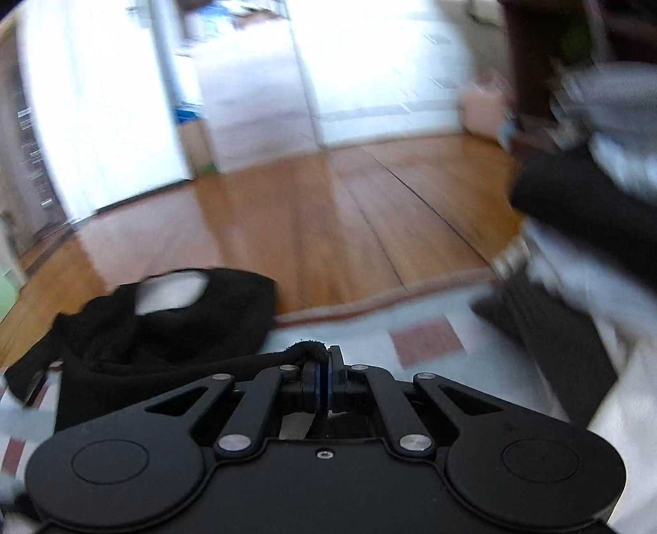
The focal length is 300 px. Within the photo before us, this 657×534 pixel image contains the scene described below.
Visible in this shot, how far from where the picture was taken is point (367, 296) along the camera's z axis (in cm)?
41.0

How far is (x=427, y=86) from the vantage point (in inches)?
41.22

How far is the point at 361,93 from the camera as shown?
1.07 m

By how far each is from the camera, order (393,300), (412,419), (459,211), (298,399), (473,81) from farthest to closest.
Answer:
(473,81)
(459,211)
(393,300)
(298,399)
(412,419)

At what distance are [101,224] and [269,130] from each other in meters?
0.88

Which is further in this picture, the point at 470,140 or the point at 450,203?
the point at 470,140

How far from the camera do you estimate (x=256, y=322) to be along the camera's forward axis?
381mm

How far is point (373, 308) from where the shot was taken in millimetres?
382

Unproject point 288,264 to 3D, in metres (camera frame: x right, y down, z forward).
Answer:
(-0.057, -0.033, 0.515)

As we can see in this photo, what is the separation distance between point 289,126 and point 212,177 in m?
0.39

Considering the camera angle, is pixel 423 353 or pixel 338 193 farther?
pixel 338 193

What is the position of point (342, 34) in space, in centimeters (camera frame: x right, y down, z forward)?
(7.8, -99.3, 92.2)

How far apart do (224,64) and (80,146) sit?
0.90 m

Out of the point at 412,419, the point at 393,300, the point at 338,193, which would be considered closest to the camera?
the point at 412,419

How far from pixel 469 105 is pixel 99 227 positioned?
66.28 inches

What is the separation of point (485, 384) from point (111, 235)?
120.0 centimetres

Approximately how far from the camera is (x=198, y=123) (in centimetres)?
112.6

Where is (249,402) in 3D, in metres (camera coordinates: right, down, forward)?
(-0.019, 0.031, 0.073)

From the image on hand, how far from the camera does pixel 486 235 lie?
47.6 cm

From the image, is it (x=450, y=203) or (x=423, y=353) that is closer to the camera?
(x=423, y=353)

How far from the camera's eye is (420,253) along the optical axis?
0.47 m

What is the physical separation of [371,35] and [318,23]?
221 millimetres

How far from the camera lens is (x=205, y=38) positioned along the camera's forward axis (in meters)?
0.92
